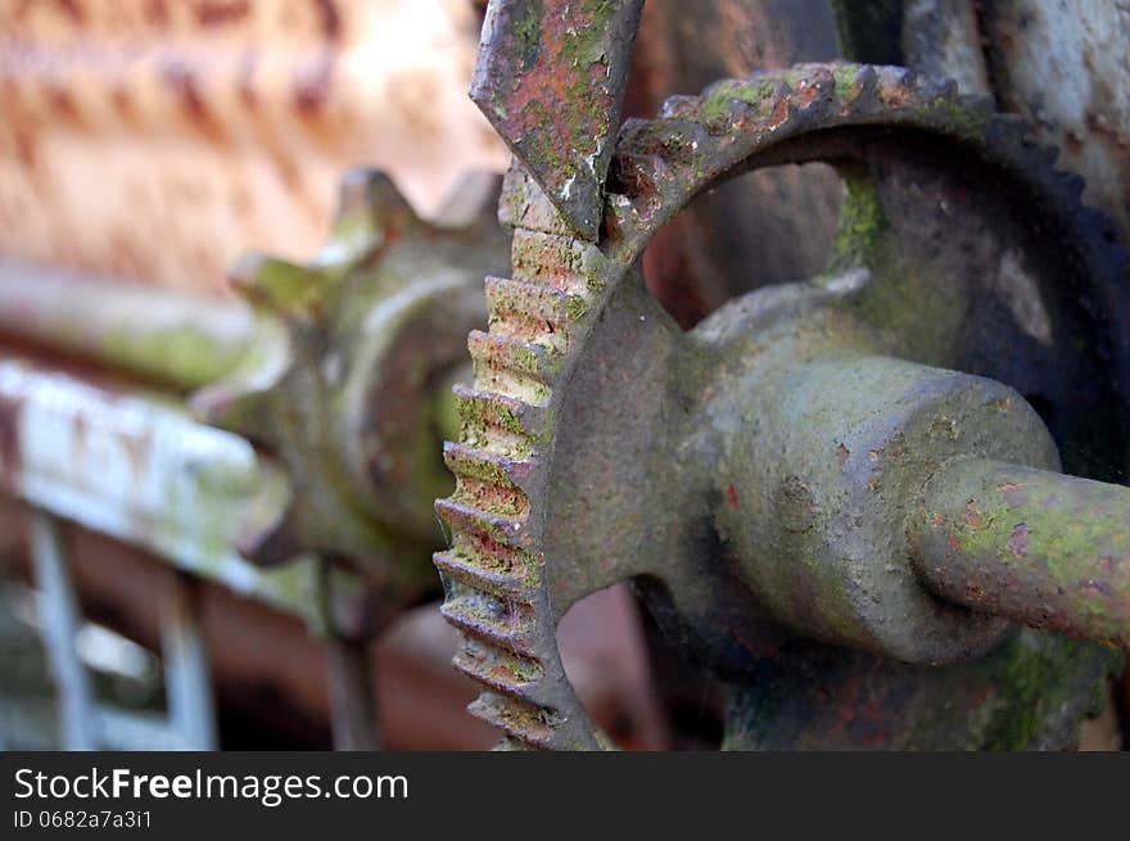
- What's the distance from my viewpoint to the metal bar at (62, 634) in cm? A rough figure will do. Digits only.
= 107
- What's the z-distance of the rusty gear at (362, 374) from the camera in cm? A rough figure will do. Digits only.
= 71
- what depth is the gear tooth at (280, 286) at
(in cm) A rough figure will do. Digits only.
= 71
